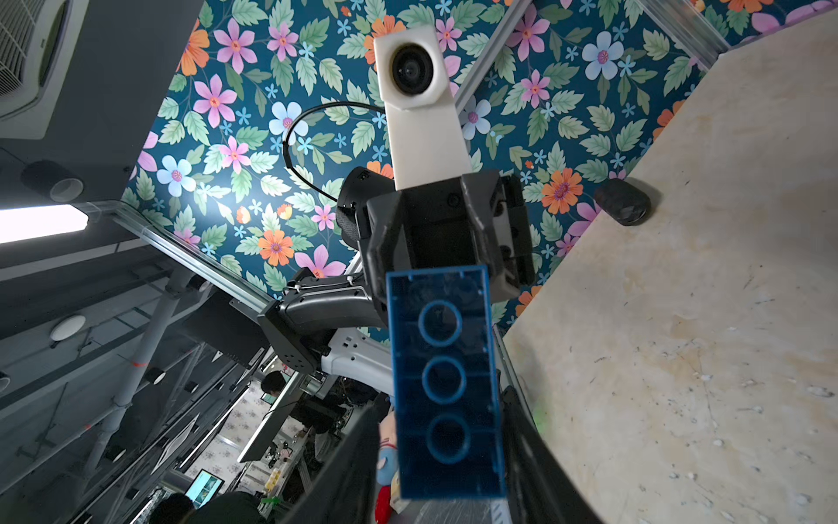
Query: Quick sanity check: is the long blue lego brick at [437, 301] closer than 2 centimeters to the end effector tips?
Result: nope
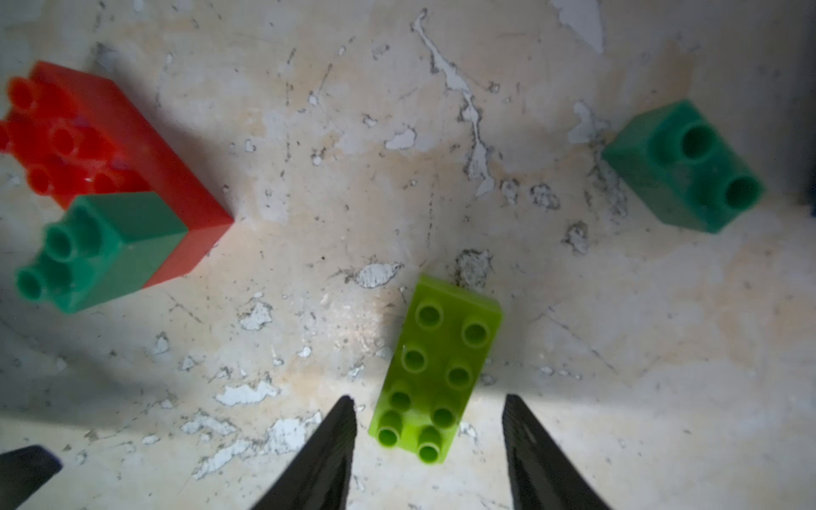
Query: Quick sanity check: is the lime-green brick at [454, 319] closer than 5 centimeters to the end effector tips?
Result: yep
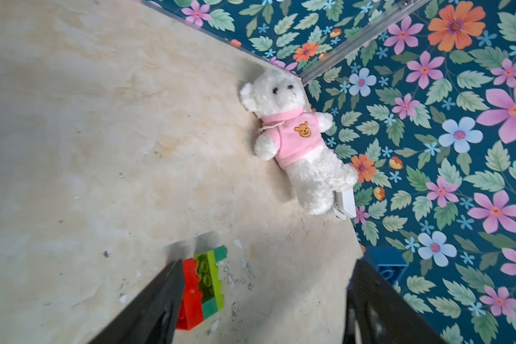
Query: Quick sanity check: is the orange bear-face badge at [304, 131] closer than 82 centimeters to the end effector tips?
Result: yep
